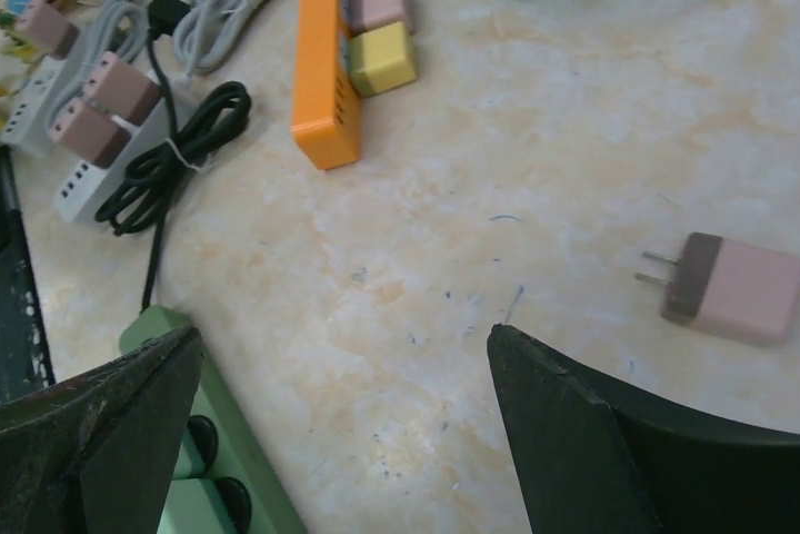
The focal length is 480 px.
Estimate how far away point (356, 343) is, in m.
0.305
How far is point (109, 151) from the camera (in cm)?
41.1
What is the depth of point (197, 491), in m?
0.259
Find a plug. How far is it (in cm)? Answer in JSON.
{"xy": [732, 289], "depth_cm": 21.1}
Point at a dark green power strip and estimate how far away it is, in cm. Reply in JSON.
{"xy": [241, 462], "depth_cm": 27.9}
